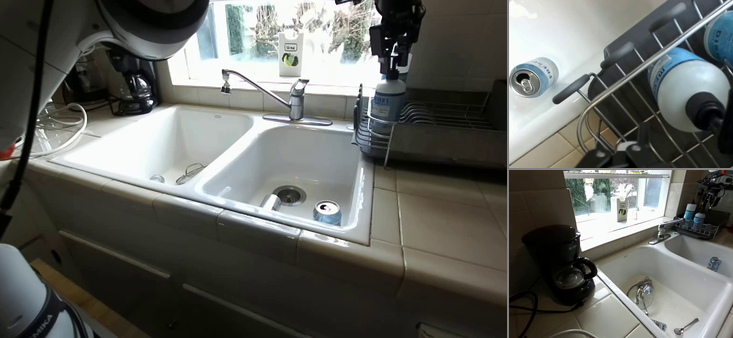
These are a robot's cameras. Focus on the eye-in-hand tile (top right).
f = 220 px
I'm about to grab the bluish can at [533, 76]. How wide is it in centimeters? Just the number. Answer: 7
Please compare the bluish can at [533, 76] and the blue label at [678, 56] and say which is nearer to the camera. Answer: blue label
